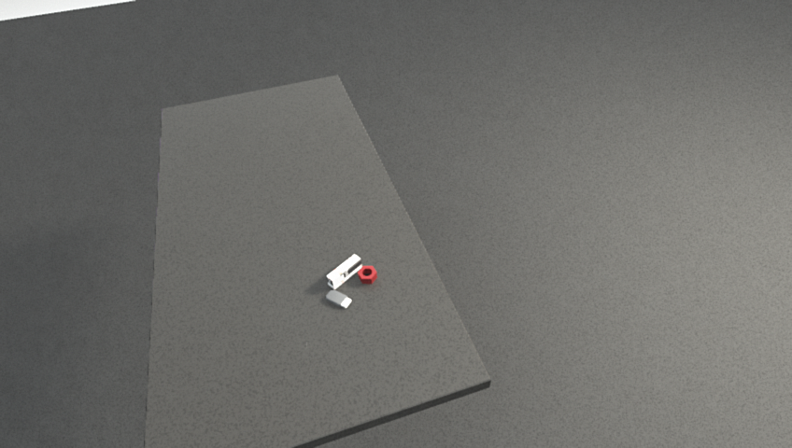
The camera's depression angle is 45 degrees.
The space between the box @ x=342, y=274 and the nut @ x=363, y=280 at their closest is 10 mm.
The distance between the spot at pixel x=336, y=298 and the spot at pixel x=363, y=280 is 63 mm.
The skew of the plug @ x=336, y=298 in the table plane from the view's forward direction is 57 degrees.
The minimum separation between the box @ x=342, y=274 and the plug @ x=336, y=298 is 6 mm.
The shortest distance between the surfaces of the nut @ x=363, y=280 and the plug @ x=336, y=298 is 43 mm.
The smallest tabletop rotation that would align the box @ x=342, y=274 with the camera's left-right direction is 47 degrees.
